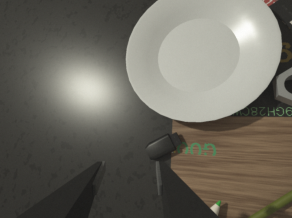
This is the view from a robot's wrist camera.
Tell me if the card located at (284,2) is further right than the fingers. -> yep
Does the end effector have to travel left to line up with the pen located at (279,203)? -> nope
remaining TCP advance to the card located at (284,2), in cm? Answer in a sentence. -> In the pointing direction, the distance still to close between the jaws and the card located at (284,2) is 11.7 cm.
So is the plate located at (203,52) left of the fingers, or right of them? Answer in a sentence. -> The side of the gripper that the plate located at (203,52) is on is the right.
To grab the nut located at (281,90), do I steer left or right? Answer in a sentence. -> With respect to the fingers, the nut located at (281,90) is located on the right.
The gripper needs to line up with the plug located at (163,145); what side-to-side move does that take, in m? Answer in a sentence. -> The left/right displacement of the plug located at (163,145) relative to the tool tip is 0.030 m right.
